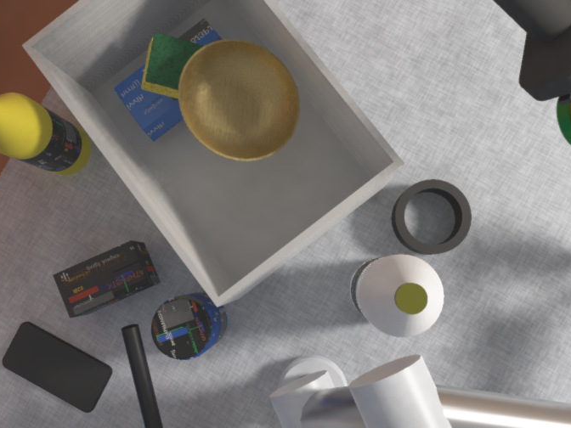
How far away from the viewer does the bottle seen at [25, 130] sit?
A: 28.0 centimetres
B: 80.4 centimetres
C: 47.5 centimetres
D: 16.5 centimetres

B

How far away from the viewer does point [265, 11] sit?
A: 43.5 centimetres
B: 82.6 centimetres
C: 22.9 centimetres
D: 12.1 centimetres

B

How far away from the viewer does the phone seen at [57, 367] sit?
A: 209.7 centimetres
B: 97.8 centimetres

B

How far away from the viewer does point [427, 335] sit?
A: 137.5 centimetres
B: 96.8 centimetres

B

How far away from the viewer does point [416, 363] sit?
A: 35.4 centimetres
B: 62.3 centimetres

B

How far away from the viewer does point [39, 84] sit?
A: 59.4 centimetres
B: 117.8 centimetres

B

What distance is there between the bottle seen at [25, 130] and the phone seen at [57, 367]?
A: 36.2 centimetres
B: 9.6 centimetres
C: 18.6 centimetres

A

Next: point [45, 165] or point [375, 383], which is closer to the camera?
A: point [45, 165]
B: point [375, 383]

B

